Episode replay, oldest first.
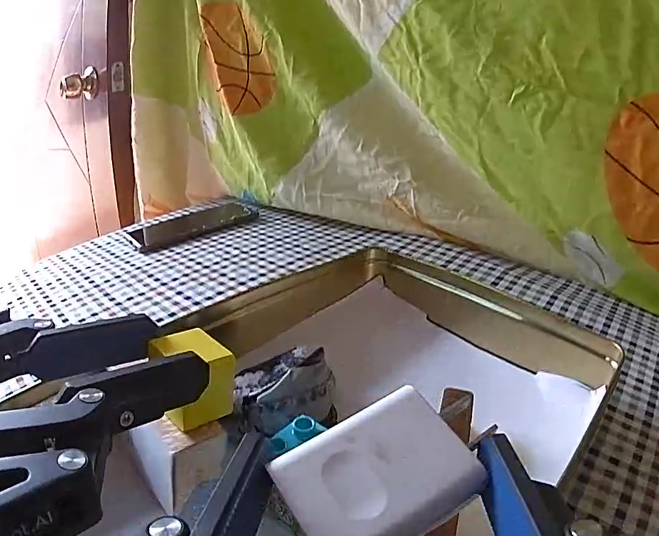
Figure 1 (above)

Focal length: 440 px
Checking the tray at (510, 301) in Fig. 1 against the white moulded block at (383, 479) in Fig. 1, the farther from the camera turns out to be the tray.
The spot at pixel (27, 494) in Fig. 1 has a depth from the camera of 0.065 m.
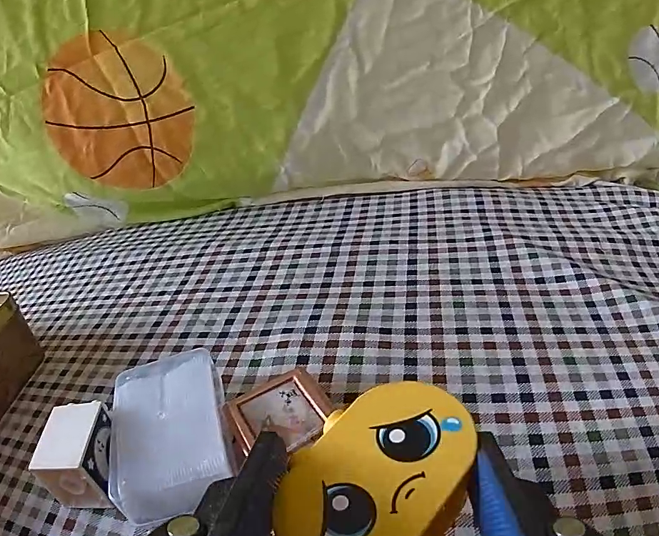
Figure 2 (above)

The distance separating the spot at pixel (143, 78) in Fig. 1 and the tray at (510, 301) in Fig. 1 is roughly 0.618 m.
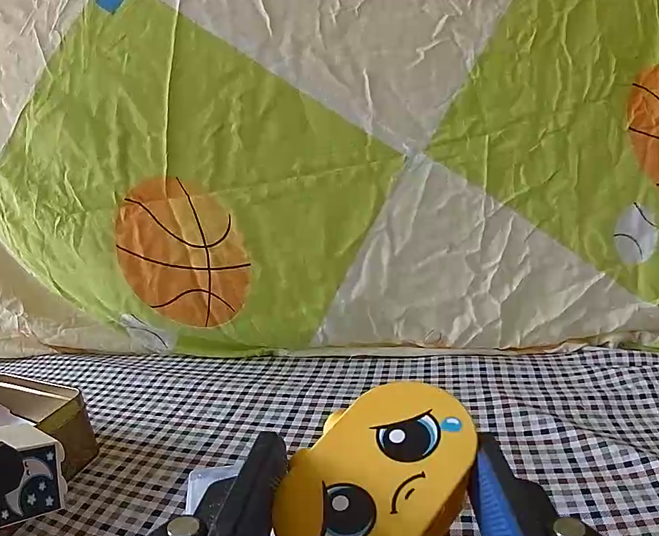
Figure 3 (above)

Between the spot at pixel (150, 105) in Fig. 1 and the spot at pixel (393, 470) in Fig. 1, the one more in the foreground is the spot at pixel (393, 470) in Fig. 1.
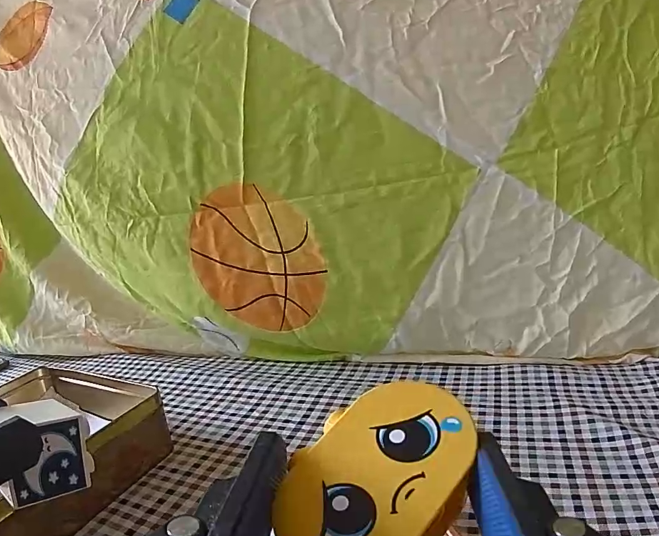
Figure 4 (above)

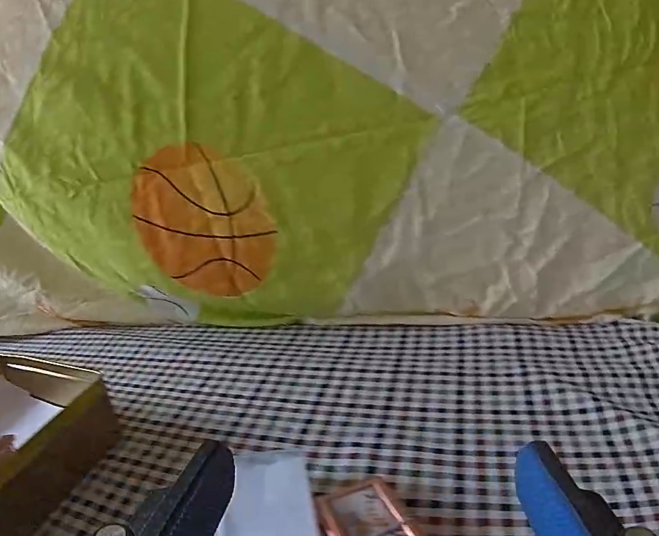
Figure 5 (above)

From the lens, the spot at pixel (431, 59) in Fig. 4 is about 0.395 m away.
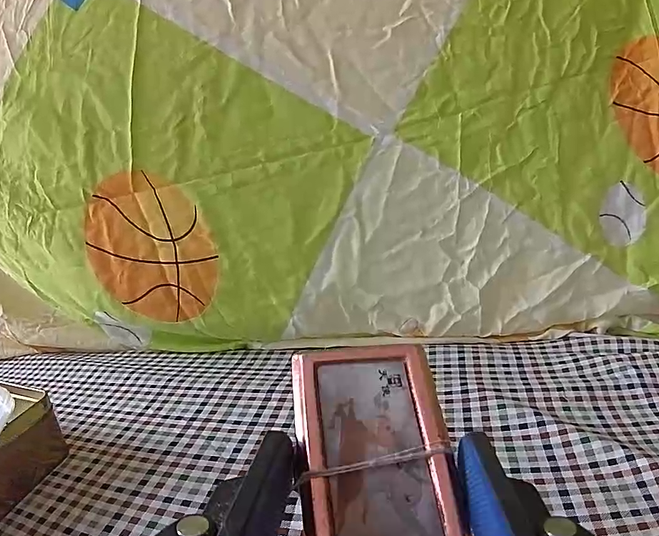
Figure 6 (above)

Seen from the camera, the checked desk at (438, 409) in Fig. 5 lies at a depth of 0.307 m.
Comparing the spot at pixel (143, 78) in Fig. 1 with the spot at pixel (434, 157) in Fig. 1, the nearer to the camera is the spot at pixel (434, 157) in Fig. 1.
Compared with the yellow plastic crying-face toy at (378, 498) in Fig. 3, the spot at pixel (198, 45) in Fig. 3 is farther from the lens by 0.303 m.
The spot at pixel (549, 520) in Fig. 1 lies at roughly 0.067 m from the camera.
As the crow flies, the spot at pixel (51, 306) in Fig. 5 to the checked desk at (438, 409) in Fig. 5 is 0.499 m.
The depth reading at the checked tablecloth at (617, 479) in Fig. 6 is 0.204 m.
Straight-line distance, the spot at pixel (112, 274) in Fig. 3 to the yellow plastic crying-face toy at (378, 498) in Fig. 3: 0.437 m.
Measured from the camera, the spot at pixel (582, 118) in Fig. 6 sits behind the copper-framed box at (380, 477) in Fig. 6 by 0.261 m.
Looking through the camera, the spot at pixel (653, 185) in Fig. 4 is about 0.360 m away.
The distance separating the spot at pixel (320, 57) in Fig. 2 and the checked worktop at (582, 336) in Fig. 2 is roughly 0.274 m.
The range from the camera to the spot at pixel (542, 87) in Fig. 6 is 0.362 m.
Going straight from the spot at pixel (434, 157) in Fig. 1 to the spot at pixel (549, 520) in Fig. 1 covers 0.403 m.
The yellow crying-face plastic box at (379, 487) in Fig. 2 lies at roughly 0.096 m from the camera.
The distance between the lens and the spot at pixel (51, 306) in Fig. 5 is 0.502 m.
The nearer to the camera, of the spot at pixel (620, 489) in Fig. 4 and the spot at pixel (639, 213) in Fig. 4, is the spot at pixel (620, 489) in Fig. 4.
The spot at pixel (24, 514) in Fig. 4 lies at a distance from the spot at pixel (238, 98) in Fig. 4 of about 0.414 m.
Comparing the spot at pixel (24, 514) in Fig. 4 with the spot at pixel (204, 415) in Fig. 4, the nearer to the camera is the spot at pixel (24, 514) in Fig. 4.
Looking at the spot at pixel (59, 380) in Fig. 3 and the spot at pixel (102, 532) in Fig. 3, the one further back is the spot at pixel (59, 380) in Fig. 3.
